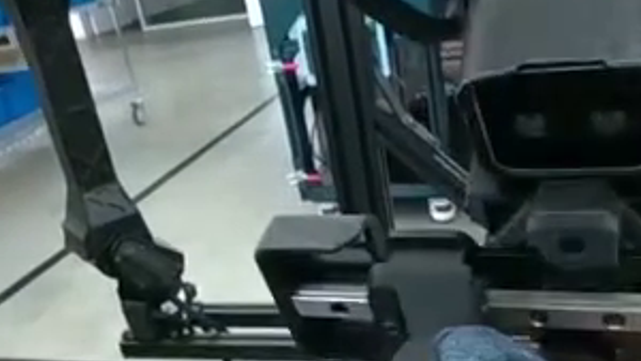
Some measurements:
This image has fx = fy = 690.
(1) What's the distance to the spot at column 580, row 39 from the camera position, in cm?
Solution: 16.3 centimetres
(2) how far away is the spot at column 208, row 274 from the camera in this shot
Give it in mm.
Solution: 2550 millimetres
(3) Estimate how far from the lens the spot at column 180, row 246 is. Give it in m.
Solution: 2.838 metres
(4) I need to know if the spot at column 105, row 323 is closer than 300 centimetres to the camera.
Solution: yes
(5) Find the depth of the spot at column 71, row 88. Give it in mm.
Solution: 646 millimetres
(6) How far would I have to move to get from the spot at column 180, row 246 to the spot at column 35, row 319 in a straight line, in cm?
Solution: 60.2 centimetres
